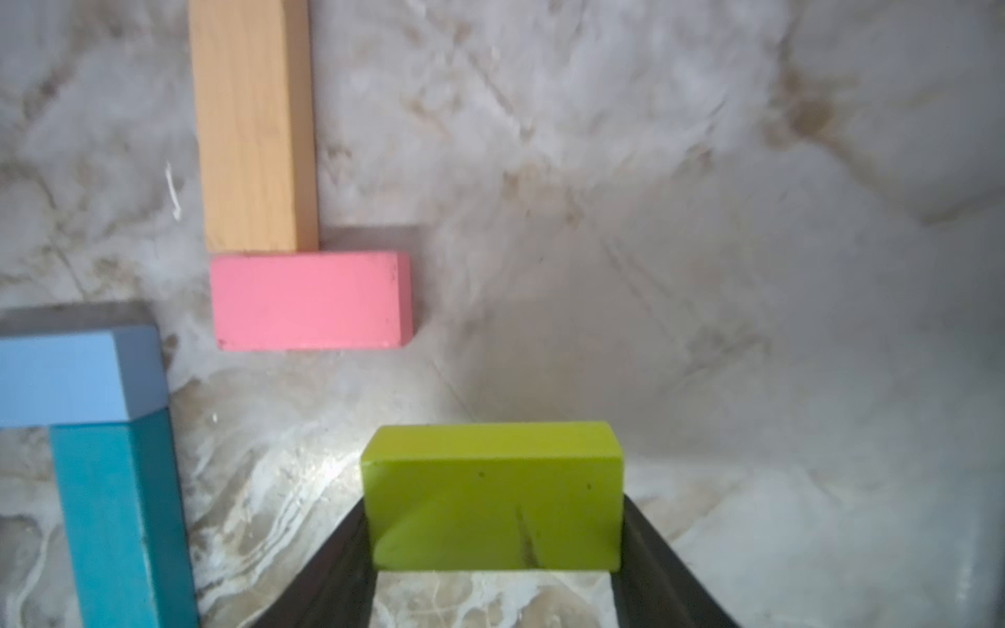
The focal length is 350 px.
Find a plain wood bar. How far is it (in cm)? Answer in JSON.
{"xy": [252, 125], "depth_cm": 10.7}
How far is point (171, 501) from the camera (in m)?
0.131
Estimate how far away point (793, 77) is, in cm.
11.3
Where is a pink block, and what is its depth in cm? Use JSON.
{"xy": [311, 298], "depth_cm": 11.1}
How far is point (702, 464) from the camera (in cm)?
12.7
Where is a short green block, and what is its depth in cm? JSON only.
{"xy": [490, 467], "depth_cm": 8.0}
